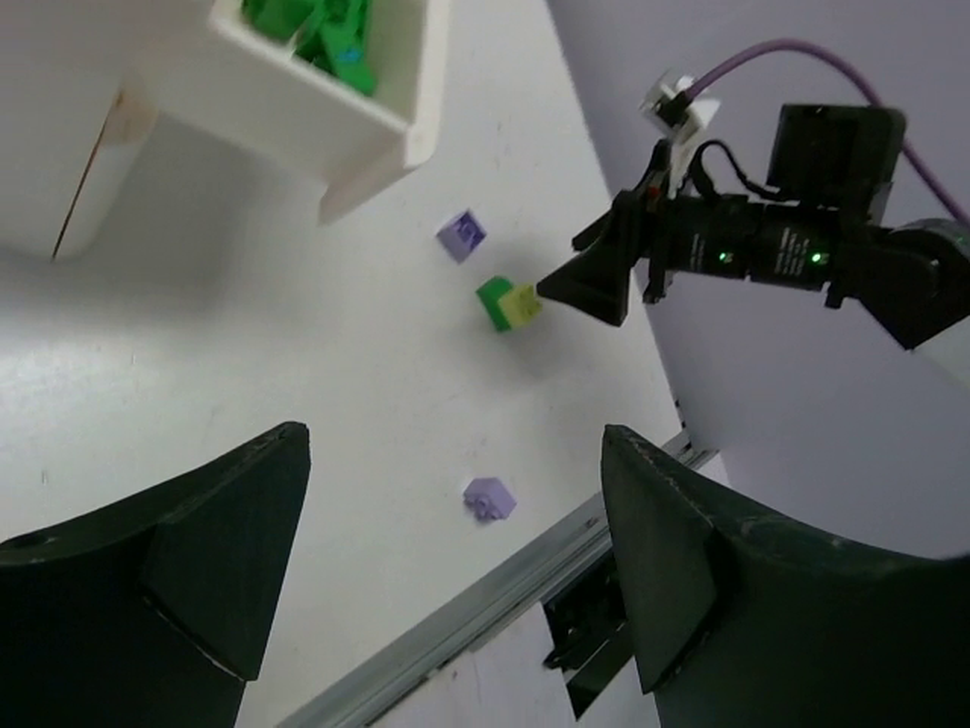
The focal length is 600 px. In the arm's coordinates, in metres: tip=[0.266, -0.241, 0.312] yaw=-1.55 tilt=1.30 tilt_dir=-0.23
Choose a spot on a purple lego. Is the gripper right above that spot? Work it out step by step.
Purple lego: pixel (490, 499)
Where the gripper would land: (141, 506)
Offset right in the picture ≈ 0.258 m
Offset up in the picture ≈ 0.022 m
Picture right, in the arm's axes = (cos(yaw), sin(yaw)) = (cos(-1.55), sin(-1.55)) = (0.021, -1.000)
Picture up, in the arm's axes = (-sin(yaw), cos(yaw)) = (1.000, 0.021)
Move = offset right * picture right + offset up * picture up = 0.258 * (0.021, -1.000) + 0.022 * (1.000, 0.021) = (0.027, -0.258) m
Target = tip + move = (0.266, -0.241) + (0.027, -0.258) = (0.293, -0.499) m
Distance to move = sqrt(0.027^2 + (-0.258)^2) = 0.259 m
Lined up (within 0.02 m)? 0.259 >= 0.02, so no
